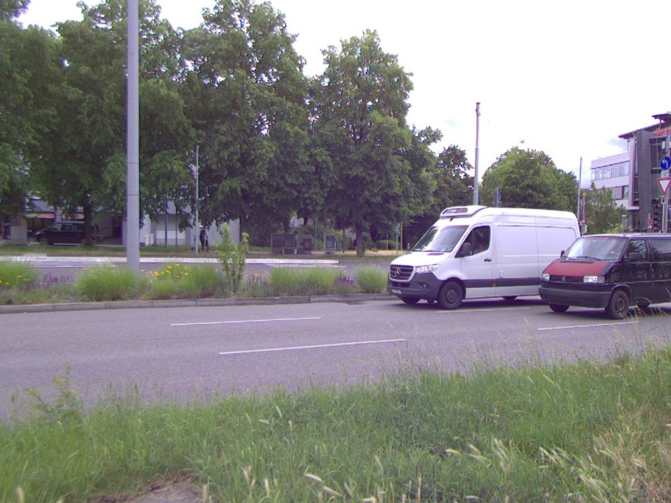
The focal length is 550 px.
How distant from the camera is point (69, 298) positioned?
12430mm

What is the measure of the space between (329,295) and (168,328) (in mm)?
6257

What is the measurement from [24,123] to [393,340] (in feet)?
86.0

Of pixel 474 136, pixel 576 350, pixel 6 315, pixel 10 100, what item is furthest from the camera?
pixel 474 136

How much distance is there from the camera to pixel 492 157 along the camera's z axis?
77.8 m

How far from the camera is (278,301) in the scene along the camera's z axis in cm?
1399

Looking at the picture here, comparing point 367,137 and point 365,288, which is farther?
point 367,137

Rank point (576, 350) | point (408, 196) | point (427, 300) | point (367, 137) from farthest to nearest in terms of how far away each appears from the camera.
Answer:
1. point (408, 196)
2. point (367, 137)
3. point (427, 300)
4. point (576, 350)

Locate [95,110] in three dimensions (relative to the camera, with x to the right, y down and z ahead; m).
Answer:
(-12.65, -7.16, 29.59)

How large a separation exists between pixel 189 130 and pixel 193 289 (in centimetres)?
1905

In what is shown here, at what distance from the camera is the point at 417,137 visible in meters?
35.7

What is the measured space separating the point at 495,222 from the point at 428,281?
7.66 feet

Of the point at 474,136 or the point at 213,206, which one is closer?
the point at 213,206

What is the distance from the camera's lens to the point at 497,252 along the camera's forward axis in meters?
14.2

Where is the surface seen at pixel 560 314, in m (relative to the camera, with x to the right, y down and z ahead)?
(5.03, 1.34, 12.01)

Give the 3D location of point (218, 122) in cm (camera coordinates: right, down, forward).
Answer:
(-652, -699, 3118)

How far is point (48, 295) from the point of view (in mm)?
12655

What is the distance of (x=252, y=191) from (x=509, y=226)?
67.2 feet

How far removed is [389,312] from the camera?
11903 mm

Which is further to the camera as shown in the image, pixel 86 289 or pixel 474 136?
pixel 474 136

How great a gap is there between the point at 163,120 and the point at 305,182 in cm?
863

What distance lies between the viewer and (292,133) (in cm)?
3166

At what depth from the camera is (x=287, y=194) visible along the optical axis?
32.9 m
